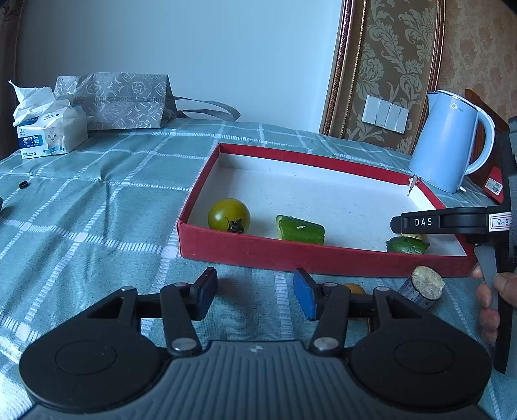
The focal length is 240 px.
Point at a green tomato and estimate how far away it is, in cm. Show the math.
Location: (228, 215)
Edges: (208, 212), (250, 217)
Size in pixels = √((250 - 208)² + (217 - 212)²) = 42 px
Real size ≈ 3.4 cm
Distance = focal length × real size / size in pixels = 240 × 3.4 / 42 = 19.4 cm
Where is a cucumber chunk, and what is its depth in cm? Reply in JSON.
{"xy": [300, 229], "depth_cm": 17.6}
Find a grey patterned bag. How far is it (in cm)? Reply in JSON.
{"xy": [120, 100], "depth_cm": 40.5}
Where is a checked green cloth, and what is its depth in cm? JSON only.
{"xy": [97, 207], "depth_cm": 21.5}
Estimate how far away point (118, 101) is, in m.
0.41
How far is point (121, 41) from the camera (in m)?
0.54
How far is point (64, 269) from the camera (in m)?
0.14
